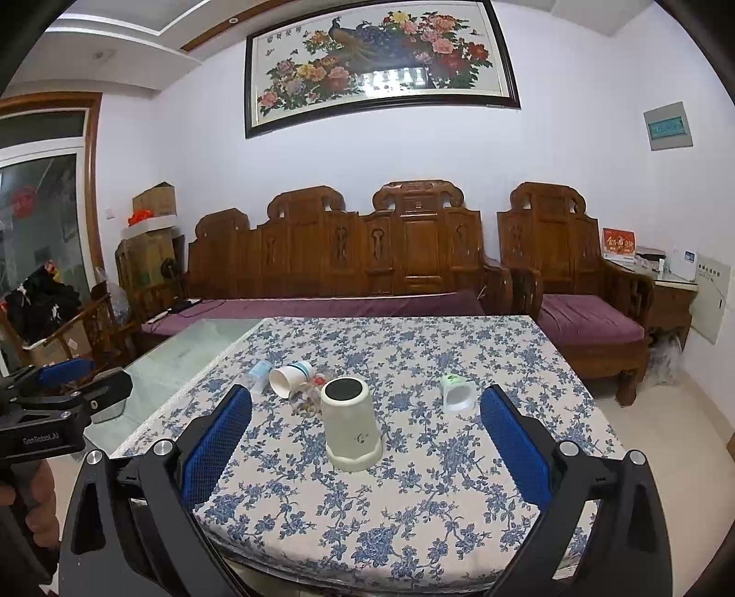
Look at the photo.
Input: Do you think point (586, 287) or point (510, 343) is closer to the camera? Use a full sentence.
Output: In the comparison between point (586, 287) and point (510, 343), the closer to the camera is point (510, 343).
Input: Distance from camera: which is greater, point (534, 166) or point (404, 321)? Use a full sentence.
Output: Comparing how far point (534, 166) and point (404, 321) are from the camera, the farther is point (534, 166).
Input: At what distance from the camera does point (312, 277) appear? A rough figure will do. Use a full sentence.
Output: The distance from the camera to point (312, 277) is 1.7 meters.
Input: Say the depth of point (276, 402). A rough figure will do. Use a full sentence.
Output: As far as I can tell, point (276, 402) is 0.6 meters from the camera.
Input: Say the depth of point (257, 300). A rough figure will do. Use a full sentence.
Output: In this image, the depth of point (257, 300) is roughly 1.8 meters.
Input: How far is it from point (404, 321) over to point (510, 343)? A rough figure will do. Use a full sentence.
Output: Measured in 3D, the distance from point (404, 321) to point (510, 343) is 0.4 meters.
